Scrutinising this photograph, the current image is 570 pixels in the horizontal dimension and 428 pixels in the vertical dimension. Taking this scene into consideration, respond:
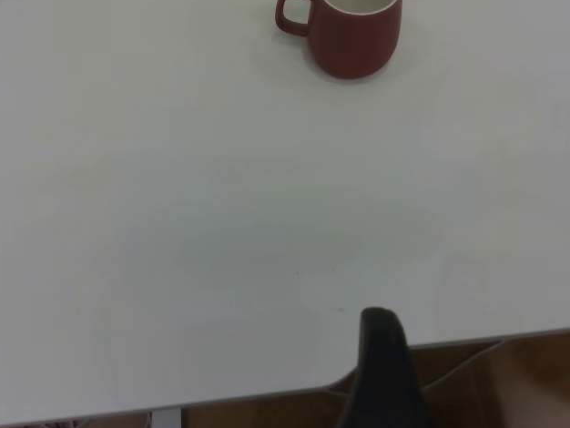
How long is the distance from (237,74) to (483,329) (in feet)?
1.15

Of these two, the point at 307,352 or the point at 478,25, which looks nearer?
the point at 307,352

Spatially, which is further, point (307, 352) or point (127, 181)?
point (127, 181)

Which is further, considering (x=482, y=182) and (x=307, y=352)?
(x=482, y=182)

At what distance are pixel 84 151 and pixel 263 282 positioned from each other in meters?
0.22

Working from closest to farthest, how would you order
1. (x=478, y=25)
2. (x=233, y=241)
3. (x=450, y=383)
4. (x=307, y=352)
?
(x=307, y=352) < (x=233, y=241) < (x=478, y=25) < (x=450, y=383)

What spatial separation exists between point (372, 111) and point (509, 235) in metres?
0.18

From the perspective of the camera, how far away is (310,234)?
51.2cm

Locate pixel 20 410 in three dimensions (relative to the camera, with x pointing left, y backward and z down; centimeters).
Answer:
(21.2, -45.3, 15.8)

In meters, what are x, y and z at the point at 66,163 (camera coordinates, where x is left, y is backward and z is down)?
(0.212, -0.548, -0.049)

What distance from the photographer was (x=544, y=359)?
1.41 m

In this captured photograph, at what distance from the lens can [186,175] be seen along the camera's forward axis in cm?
54.1

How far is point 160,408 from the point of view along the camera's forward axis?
1.489 feet

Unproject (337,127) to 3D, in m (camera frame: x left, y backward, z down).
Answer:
(-0.053, -0.561, -0.087)

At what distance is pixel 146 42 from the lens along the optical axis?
61.0cm

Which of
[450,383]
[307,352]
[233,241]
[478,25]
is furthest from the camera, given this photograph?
[450,383]

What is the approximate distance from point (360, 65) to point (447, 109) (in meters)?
0.10

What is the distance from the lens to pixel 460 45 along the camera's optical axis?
1.976ft

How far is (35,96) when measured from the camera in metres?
0.58

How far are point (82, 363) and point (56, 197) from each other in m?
0.16

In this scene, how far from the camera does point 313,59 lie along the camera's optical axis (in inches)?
23.51

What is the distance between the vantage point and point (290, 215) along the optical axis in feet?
1.71

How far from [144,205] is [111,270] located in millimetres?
68
